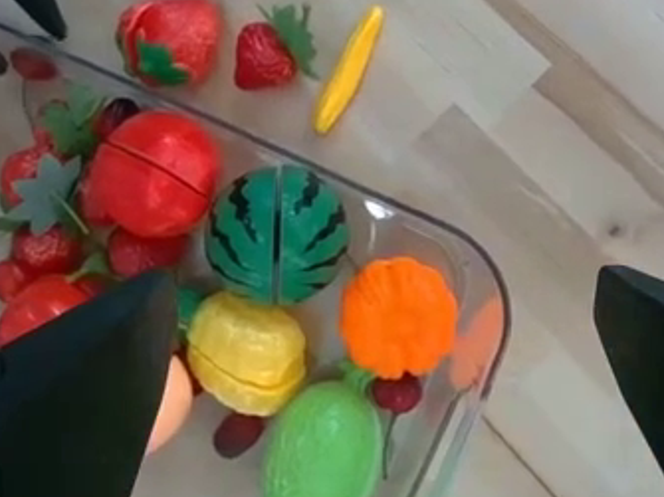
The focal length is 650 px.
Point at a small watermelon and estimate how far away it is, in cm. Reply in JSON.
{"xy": [278, 216], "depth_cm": 25.9}
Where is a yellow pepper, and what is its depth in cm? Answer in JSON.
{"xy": [349, 74], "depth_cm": 30.9}
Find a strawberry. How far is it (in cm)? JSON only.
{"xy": [274, 40], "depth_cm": 30.1}
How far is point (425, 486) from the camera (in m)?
0.31
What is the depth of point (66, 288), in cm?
30.8
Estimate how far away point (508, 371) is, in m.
0.30
